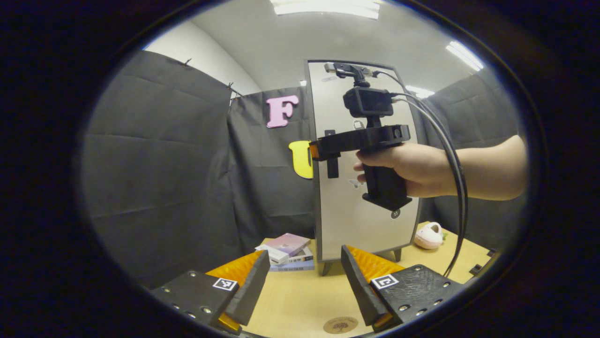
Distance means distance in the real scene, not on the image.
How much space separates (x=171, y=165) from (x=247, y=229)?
74.8 centimetres

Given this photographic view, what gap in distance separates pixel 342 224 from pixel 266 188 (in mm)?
708

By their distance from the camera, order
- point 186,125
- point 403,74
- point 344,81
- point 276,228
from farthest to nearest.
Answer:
1. point 403,74
2. point 276,228
3. point 186,125
4. point 344,81

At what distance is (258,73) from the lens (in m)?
2.12

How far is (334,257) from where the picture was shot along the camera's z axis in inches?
17.27

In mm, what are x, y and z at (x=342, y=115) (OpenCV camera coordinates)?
(133, -191, 421)

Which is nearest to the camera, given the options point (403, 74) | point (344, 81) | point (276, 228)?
point (344, 81)

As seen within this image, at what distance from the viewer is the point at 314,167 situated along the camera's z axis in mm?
432

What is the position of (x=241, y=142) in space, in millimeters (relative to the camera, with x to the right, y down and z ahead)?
(-452, -245, 1082)

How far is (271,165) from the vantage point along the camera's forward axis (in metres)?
1.06

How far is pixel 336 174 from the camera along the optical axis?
42.3 cm

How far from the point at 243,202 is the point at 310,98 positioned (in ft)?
3.01

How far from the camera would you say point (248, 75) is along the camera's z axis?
2.08 metres

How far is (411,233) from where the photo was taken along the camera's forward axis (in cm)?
40.7

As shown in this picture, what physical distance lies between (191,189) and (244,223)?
48.9 centimetres

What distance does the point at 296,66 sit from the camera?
201.8 cm

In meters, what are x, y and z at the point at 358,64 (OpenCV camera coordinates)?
(0.248, -0.500, 0.442)

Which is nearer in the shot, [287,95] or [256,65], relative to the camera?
[287,95]

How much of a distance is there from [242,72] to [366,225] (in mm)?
2765

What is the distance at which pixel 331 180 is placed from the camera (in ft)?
1.40

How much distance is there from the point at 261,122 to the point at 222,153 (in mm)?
421

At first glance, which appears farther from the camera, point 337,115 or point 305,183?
point 305,183
